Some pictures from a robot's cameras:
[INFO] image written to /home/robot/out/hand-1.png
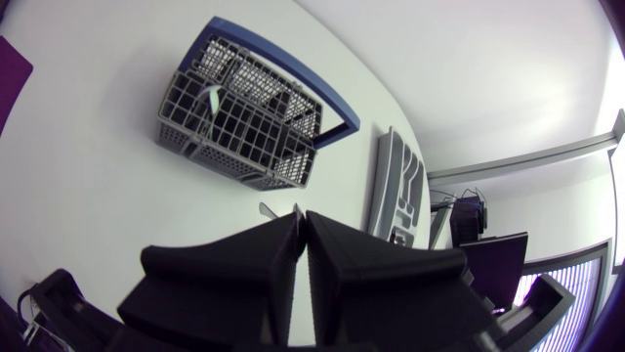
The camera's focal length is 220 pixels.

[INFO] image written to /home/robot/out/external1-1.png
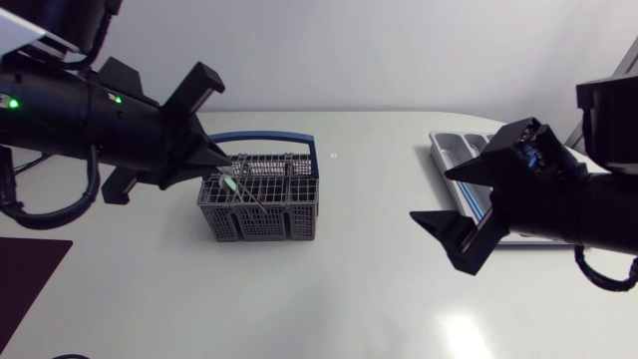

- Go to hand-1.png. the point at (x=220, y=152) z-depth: 242 millimeters
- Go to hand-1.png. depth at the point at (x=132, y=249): 231 millimeters
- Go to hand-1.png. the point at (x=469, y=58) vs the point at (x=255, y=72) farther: The point at (x=469, y=58)
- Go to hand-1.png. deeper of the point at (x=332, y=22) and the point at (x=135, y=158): The point at (x=332, y=22)
